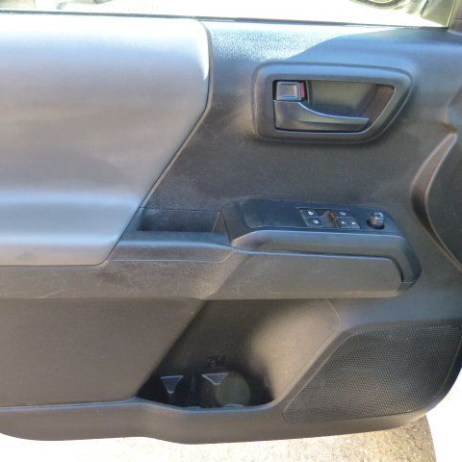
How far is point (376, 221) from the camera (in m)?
0.57
